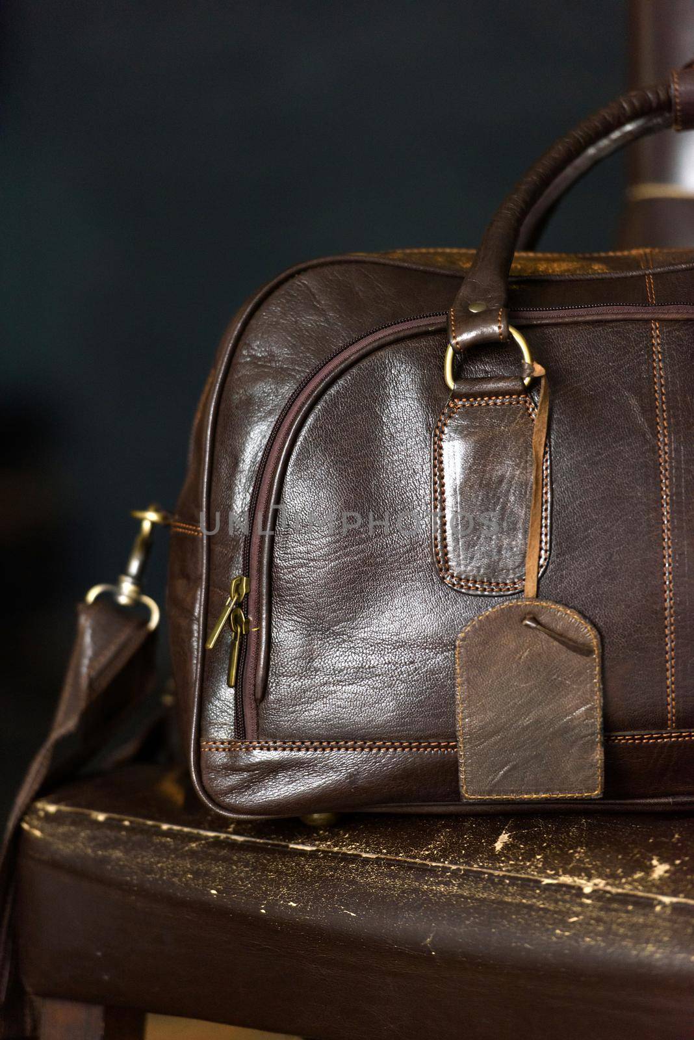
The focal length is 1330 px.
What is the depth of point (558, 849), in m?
0.623
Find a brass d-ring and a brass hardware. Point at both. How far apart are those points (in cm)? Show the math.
Brass d-ring: at (518, 340), depth ≈ 63.7 cm
Brass hardware: at (136, 567), depth ≈ 77.1 cm
Gap in the image plane ≈ 23.3 cm
Depth gap = 77.1 - 63.7 = 13.4 cm
Distance = sqrt(gap in the image plane^2 + depth gap^2) = sqrt(23.3^2 + 13.4^2) = 26.9 cm
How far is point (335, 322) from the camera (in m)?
0.657
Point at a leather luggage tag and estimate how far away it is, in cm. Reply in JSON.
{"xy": [530, 684], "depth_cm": 63.1}
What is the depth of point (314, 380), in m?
0.651
